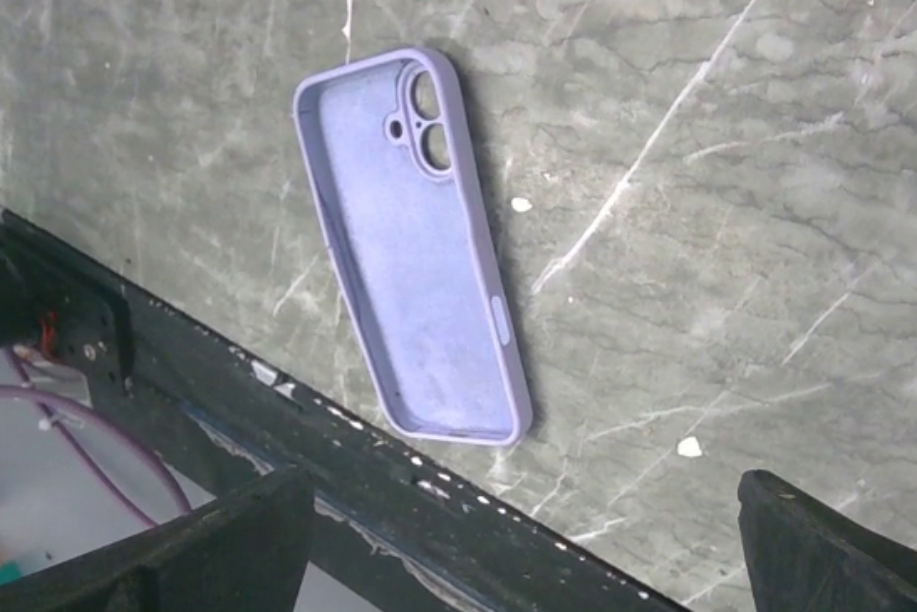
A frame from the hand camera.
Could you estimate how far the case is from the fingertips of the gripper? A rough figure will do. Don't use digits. Seventeen centimetres.
